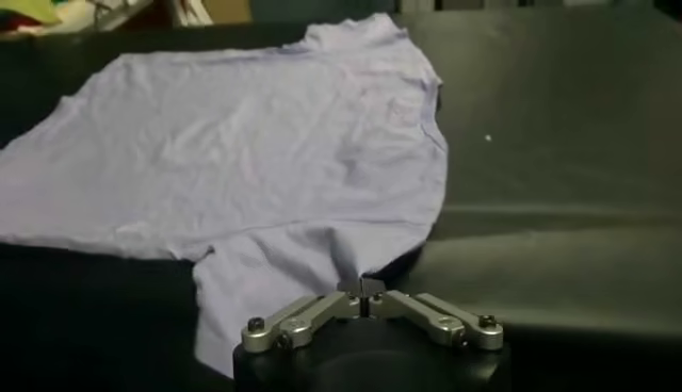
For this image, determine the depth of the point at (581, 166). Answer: 345 millimetres
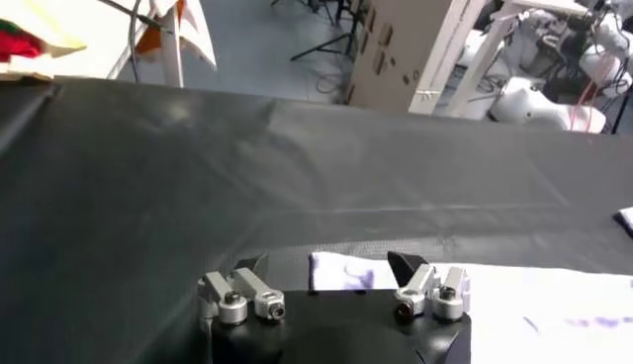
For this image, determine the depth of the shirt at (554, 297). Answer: 297 millimetres
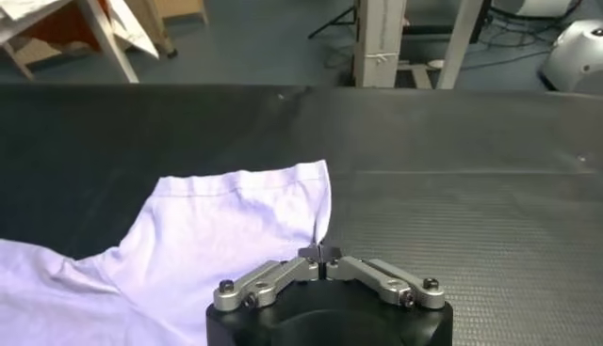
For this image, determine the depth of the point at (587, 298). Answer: 266 millimetres
